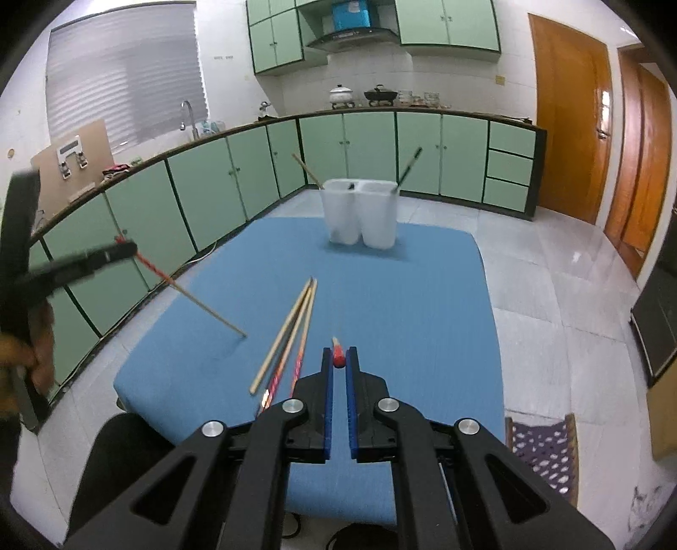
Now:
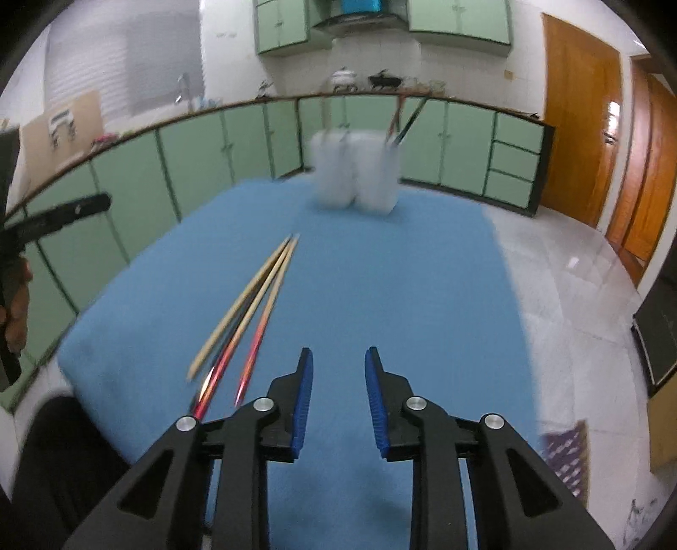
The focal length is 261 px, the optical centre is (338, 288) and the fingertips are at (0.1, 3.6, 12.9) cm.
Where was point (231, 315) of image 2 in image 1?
[276, 346]
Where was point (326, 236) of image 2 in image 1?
[340, 274]
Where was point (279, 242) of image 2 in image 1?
[303, 286]
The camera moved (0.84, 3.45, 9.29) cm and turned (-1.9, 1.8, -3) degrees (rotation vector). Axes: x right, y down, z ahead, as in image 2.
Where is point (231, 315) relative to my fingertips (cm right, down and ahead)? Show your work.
Same point in image 1: (276, 346)
Lens distortion: too large to triangulate
Depth by eye: about 24.2 cm
Right of the camera: about -10.7 cm
Down from the camera: about 2.7 cm
From the fingertips = (right, down, depth) - fingertips = (-10.7, 2.7, 24.2) - (0.1, 3.6, 12.9) = (-10.8, -0.9, 11.3) cm
Between the fingers? no
